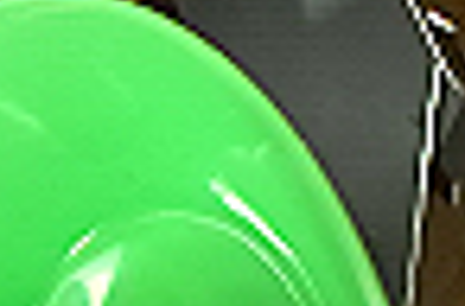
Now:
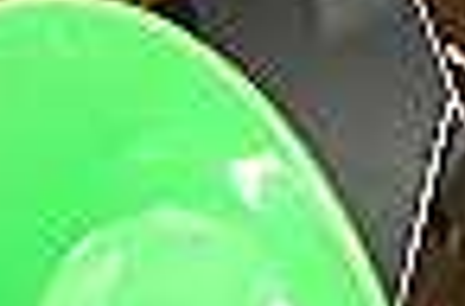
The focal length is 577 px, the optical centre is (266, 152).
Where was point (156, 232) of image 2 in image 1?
moved
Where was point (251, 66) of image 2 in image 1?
hidden
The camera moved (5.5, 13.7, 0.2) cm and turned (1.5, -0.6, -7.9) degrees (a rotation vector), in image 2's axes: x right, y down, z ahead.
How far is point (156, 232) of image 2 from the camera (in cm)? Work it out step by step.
In image 1: it moved, so can't triangulate
Estimated depth ≈ 19.0 cm
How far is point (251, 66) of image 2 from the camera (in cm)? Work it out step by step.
In image 1: hidden, so can't triangulate
Estimated depth ≈ 57.8 cm
